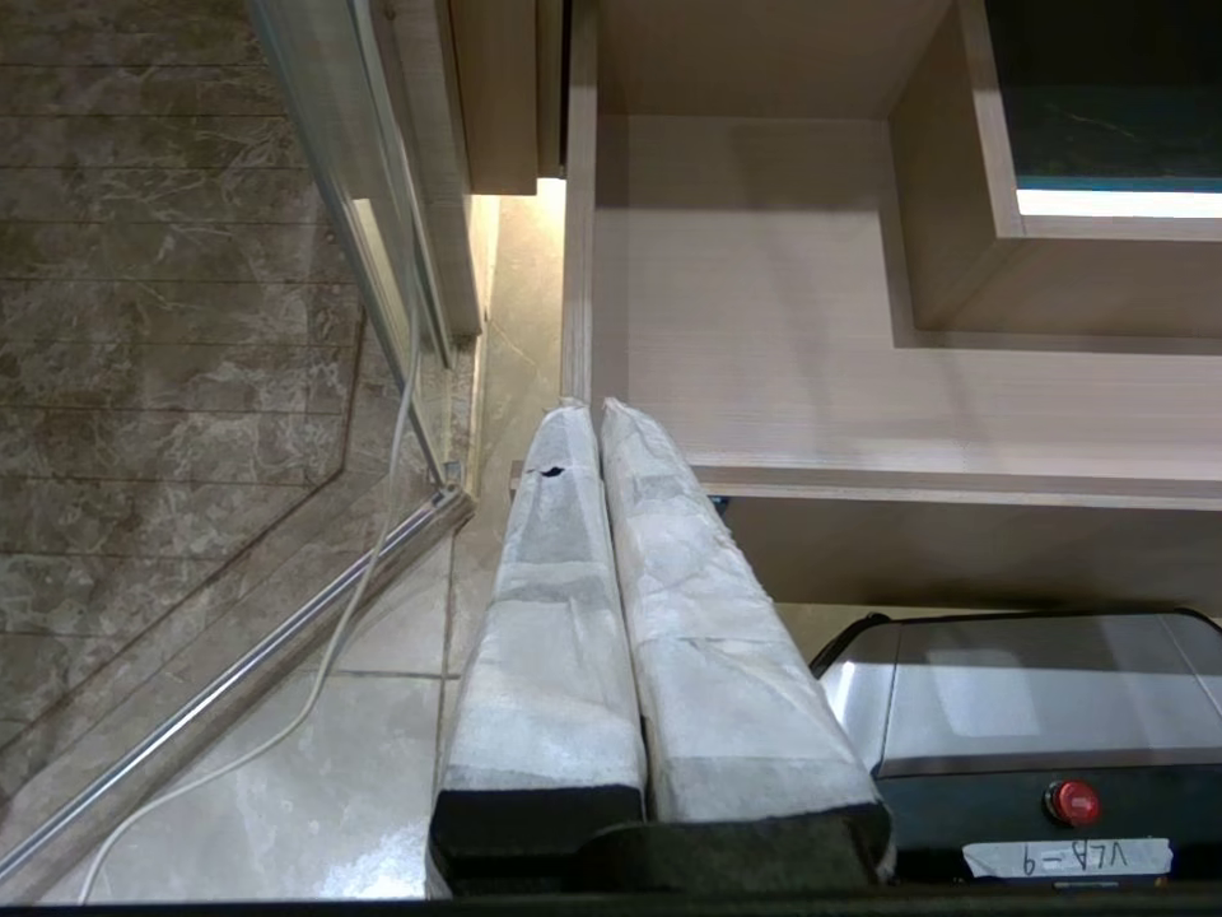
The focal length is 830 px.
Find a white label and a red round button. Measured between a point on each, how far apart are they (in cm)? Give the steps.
White label: pixel (1027, 857), depth ≈ 47.6 cm
Red round button: pixel (1073, 800), depth ≈ 47.5 cm
Gap in the image plane ≈ 4.3 cm
Depth gap = 47.6 - 47.5 = 0.1 cm
Straight-line distance = sqrt(gap in the image plane^2 + depth gap^2) = sqrt(4.3^2 + 0.1^2) = 4.3 cm
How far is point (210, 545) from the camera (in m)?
0.759
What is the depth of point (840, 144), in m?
0.620
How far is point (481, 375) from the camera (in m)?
0.824
